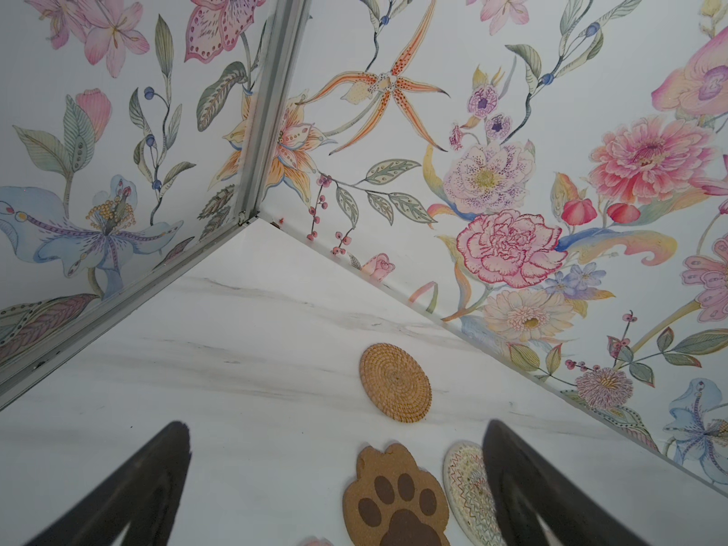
Compute the norm of the vector from the surface at (242,373) to the tan woven round coaster at pixel (396,383). [millimetres] Answer in a sentence.
Answer: Taking depth into account, the surface at (242,373) and the tan woven round coaster at pixel (396,383) are 200 millimetres apart.
From the surface at (40,35), how far is the surface at (220,20) (millimetres)? Answer in a sentence.
Answer: The distance of the surface at (40,35) from the surface at (220,20) is about 189 millimetres.
Between the surface at (135,87) and the surface at (695,211), what's the distance (millimetres)? Answer in a sentence.
Answer: The surface at (695,211) lies at a distance from the surface at (135,87) of about 688 millimetres.
Depth comparison between the surface at (135,87) and the surface at (251,20): which is farther? Answer in a sentence.
Answer: Between the surface at (135,87) and the surface at (251,20), the more distant from the lens is the surface at (251,20).
What's the camera's distance to the surface at (242,373) (millimetres)? Answer in a sentence.
Answer: The range from the camera to the surface at (242,373) is 335 millimetres.
Which is further off, the surface at (40,35) or the tan woven round coaster at pixel (396,383)? Answer in a sentence.
Answer: Looking at the surface at (40,35) and the tan woven round coaster at pixel (396,383), the one further back is the tan woven round coaster at pixel (396,383).
